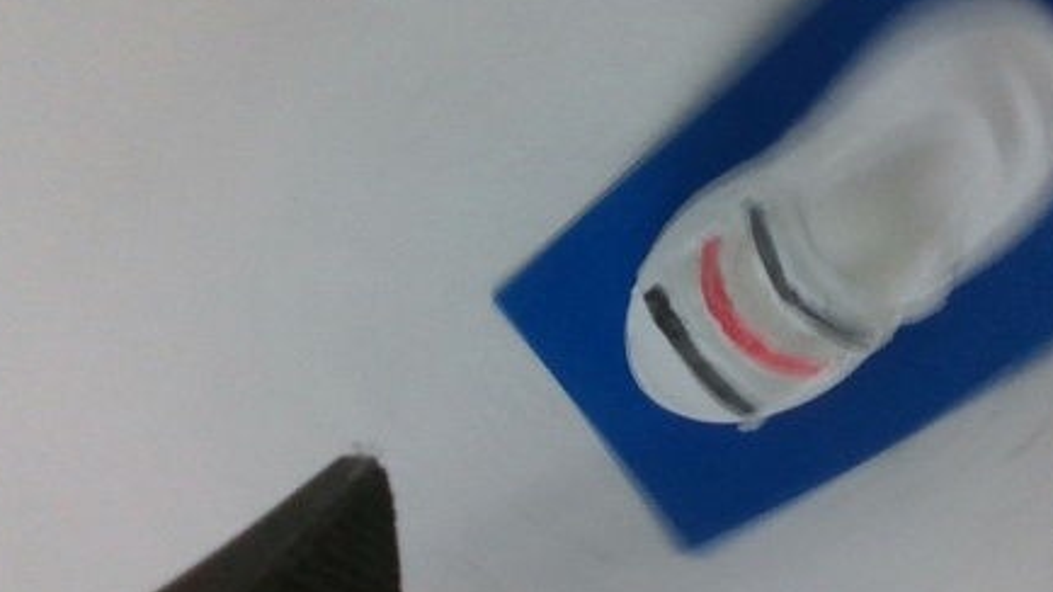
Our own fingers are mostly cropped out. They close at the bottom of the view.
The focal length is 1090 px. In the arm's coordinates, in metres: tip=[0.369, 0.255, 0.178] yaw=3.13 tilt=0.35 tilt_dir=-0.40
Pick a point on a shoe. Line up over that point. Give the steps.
Shoe: pixel (860, 226)
Going straight down, the gripper lands at: (878, 299)
Error right in the image ≈ -0.004 m
Error up in the image ≈ 0.016 m
Image right, in the arm's axes = (cos(yaw), sin(yaw)) = (cos(3.13), sin(3.13)) = (-1.000, 0.012)
Image up, in the arm's axes = (-sin(yaw), cos(yaw)) = (-0.012, -1.000)
Move = error right · image right + error up · image up = -0.004 · (-1.000, 0.012) + 0.016 · (-0.012, -1.000) = (0.004, -0.016) m
Target = tip + move = (0.369, 0.255) + (0.004, -0.016) = (0.373, 0.239) m
Length of the move = √(0.004² + (-0.016)²) = 0.016 m
Lined up already (within 0.02 m)? 0.016 < 0.02, so yes
